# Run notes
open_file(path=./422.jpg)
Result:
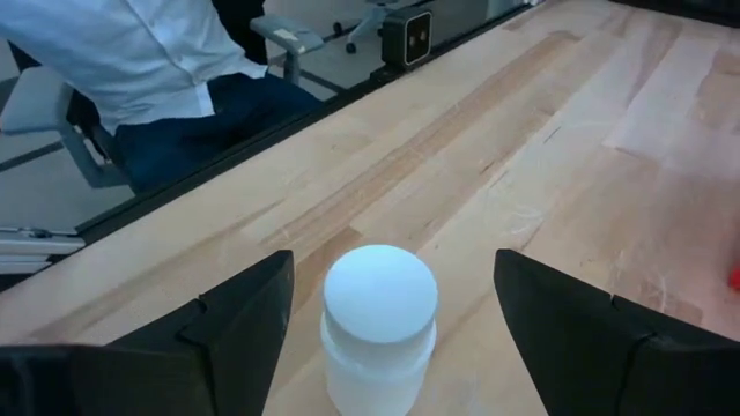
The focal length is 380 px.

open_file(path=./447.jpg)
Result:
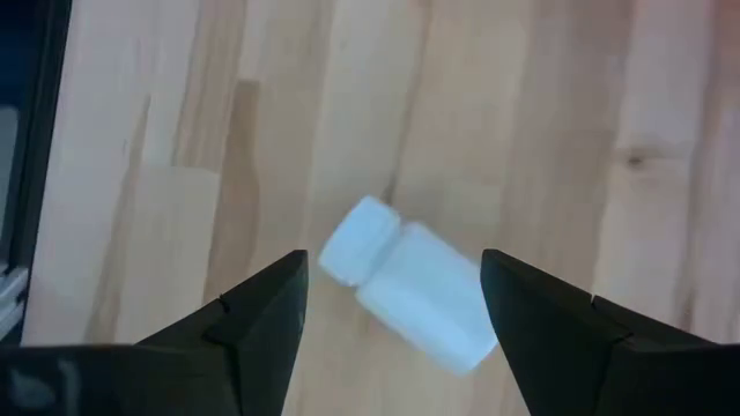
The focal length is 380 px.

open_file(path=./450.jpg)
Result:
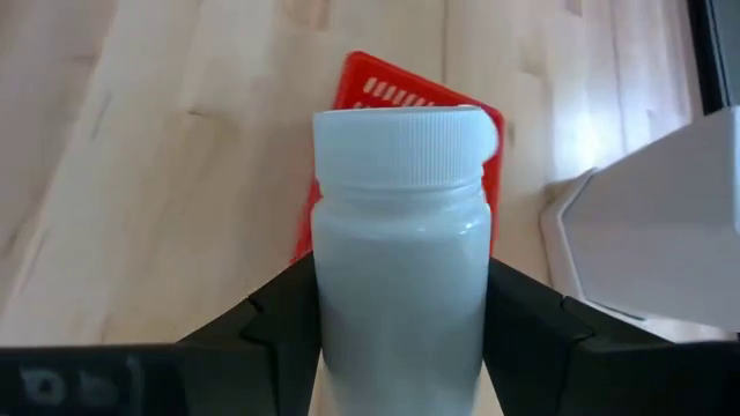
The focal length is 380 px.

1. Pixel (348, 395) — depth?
~8.4cm
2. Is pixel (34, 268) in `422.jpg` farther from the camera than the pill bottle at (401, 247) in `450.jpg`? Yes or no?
yes
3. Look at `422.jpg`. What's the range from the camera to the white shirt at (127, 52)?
~70.6cm
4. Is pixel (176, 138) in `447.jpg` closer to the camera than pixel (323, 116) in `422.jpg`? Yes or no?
yes
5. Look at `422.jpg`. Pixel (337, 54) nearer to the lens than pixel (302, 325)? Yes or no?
no
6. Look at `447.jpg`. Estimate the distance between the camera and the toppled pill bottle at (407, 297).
~13.4cm
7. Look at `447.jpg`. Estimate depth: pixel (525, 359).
~8.4cm
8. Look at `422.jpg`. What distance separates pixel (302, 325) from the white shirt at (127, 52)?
~76.1cm
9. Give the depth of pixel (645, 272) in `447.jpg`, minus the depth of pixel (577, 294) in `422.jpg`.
8.3cm
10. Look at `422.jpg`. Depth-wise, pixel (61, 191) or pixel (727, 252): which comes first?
pixel (727, 252)
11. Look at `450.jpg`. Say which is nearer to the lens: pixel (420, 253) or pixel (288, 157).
pixel (420, 253)
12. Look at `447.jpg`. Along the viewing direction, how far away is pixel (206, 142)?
~18.5cm
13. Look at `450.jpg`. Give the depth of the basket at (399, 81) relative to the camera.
~23.0cm
